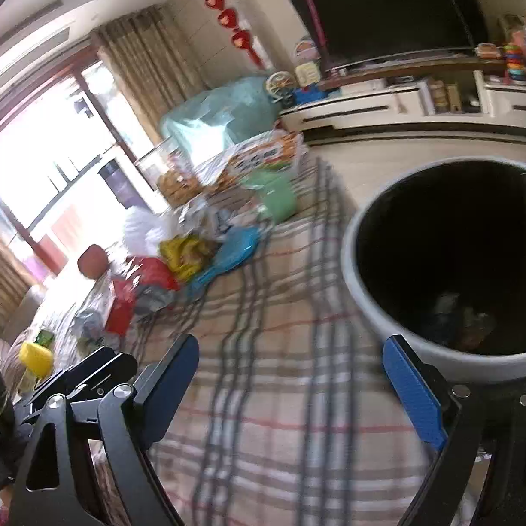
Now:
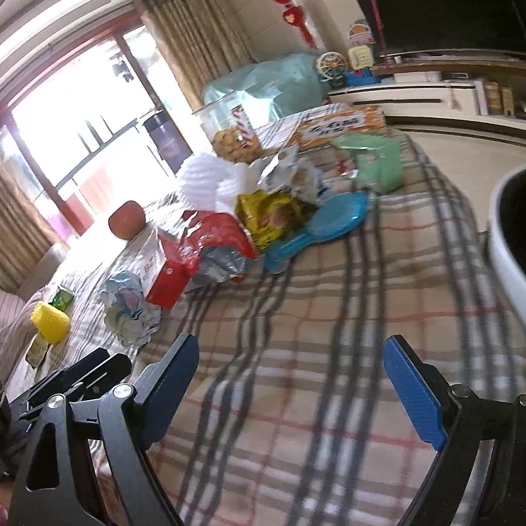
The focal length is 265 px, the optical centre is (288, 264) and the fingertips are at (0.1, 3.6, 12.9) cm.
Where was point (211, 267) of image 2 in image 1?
[149, 300]
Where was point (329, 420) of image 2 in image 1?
[220, 408]
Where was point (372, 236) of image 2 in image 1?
[259, 263]
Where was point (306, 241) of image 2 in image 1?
[213, 272]
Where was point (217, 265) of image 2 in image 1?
[153, 298]
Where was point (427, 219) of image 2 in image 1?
[302, 243]
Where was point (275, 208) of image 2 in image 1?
[188, 249]
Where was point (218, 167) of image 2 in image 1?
[144, 221]
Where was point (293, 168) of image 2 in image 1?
[199, 214]
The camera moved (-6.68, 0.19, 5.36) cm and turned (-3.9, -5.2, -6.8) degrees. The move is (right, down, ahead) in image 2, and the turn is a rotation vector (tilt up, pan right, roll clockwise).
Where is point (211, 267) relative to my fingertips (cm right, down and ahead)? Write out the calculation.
Match in image 1: (149, 300)
Lens distortion: too large to triangulate
Estimated depth ≈ 22.5 cm
Right of the camera ≈ -6.7 cm
Down from the camera ≈ 0.2 cm
Offset = (right, down, depth) − fingertips = (-6.7, 0.2, 22.5) − (0.1, 3.6, 12.9) = (-6.8, -3.4, 9.6) cm
Would closing now pinch that exact spot? no
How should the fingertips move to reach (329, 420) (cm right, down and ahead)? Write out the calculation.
Match in image 1: (220, 408)
Lens distortion: too large to triangulate
Estimated depth ≈ 12.1 cm
Right of the camera ≈ 2.2 cm
Down from the camera ≈ 8.2 cm
Offset = (right, down, depth) − fingertips = (2.2, 8.2, 12.1) − (0.1, 3.6, 12.9) = (2.1, 4.6, -0.8) cm
Would closing now pinch that exact spot? no
